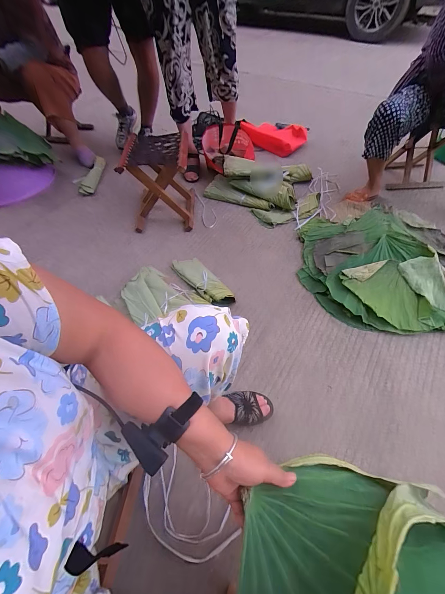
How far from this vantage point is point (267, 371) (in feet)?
2.916

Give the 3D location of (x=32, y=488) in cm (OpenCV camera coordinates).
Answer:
(-16.3, 16.4, 23.3)

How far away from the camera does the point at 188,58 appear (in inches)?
46.42

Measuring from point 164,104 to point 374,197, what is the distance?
1.664 metres

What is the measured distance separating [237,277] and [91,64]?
121.8cm

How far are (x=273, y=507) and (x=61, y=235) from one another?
1.379 metres

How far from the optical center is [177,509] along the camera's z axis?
26.84 inches

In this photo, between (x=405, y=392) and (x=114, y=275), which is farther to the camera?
(x=114, y=275)

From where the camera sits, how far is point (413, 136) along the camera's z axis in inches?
51.60

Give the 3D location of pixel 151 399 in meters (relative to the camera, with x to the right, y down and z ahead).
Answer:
(-0.090, 0.130, 0.346)

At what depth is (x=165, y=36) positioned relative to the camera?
3.582 ft

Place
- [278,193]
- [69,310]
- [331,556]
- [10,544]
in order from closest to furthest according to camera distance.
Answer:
[10,544] < [69,310] < [331,556] < [278,193]

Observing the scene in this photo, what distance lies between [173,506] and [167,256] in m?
0.901

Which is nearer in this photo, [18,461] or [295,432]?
[18,461]

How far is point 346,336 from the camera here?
0.966m

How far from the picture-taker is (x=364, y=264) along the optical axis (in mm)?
1033

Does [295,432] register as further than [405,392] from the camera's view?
No

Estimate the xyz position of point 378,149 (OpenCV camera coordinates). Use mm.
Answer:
(677, -638, 1180)

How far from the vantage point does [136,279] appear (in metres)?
1.056

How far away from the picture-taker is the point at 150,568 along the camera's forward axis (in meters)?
0.620

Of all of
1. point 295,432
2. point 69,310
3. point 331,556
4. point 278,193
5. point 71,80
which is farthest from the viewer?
point 71,80

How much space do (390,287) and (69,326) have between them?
1.073 meters

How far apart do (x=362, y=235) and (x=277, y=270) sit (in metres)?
0.369
